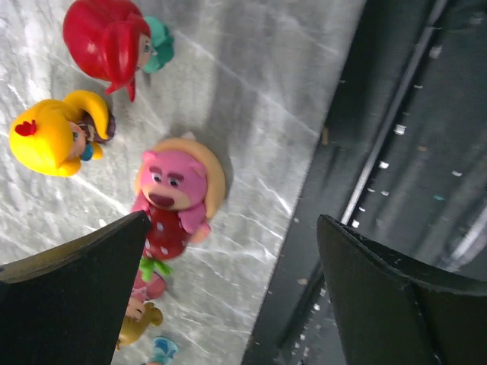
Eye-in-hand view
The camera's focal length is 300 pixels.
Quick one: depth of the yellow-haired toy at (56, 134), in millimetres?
I'd say 138 millimetres.
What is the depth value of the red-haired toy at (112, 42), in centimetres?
The depth is 11.1 centimetres.
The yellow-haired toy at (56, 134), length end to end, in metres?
I'd put the yellow-haired toy at (56, 134) at 0.052 metres.
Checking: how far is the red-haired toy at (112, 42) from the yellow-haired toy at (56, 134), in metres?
Looks like 0.056 metres.
